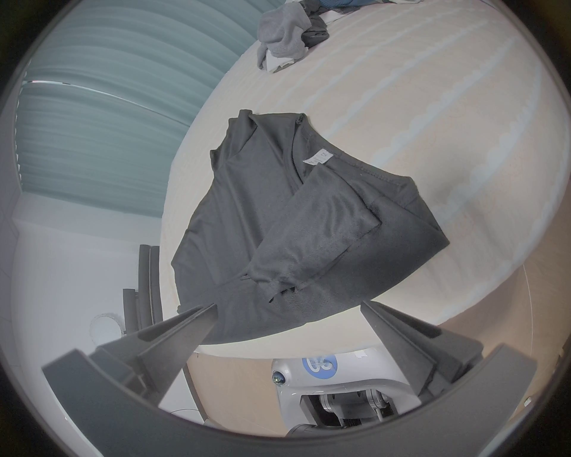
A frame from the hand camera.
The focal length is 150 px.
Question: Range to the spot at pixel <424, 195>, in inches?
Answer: about 4.0 in

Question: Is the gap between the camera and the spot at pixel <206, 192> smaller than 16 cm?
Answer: no

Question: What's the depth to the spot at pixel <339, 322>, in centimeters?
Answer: about 12.9 cm

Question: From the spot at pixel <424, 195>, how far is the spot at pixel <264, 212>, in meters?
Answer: about 0.186 m

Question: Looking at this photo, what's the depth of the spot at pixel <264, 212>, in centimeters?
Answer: about 21.5 cm

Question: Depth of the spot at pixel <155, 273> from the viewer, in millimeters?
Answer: about 1627 mm

